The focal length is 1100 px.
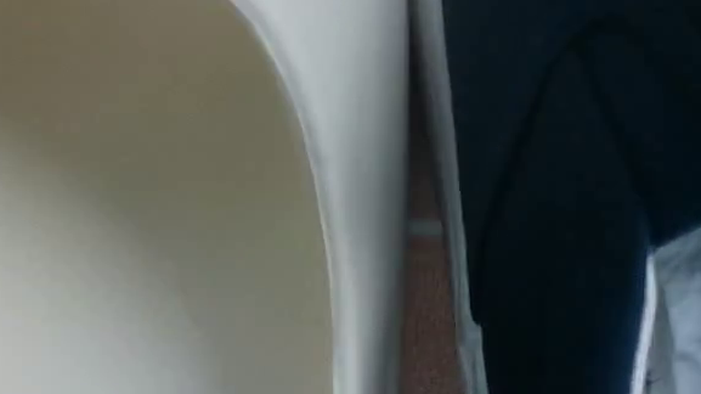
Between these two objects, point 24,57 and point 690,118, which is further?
point 24,57

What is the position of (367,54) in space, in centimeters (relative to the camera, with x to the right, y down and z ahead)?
(0.3, -2.3, 18.4)

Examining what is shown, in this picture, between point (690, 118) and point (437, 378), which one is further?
point (437, 378)

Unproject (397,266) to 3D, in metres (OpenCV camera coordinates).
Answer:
(0.008, 0.012, 0.193)

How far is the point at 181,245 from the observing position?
0.646ft

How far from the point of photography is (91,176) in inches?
7.80

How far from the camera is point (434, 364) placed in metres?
0.213

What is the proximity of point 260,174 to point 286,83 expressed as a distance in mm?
45

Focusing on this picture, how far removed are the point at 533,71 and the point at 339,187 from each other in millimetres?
38

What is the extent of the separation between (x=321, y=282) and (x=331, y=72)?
4.0cm

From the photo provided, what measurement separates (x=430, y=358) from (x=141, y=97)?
7.4 cm

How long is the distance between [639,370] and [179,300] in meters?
0.082

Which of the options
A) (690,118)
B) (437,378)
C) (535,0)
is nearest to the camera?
(690,118)

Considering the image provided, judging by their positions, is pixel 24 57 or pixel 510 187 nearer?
pixel 510 187

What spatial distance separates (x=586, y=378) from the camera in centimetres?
15.4

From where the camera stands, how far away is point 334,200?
0.167m

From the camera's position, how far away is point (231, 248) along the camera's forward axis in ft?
0.644

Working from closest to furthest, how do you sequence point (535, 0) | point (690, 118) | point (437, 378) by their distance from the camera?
point (690, 118)
point (535, 0)
point (437, 378)

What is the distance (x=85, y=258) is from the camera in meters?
0.194

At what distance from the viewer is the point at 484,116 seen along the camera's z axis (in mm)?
188

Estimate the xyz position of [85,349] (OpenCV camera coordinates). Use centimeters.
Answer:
(-4.7, 2.7, 19.0)

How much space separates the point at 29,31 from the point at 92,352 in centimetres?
6.1

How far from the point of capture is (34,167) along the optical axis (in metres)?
0.197
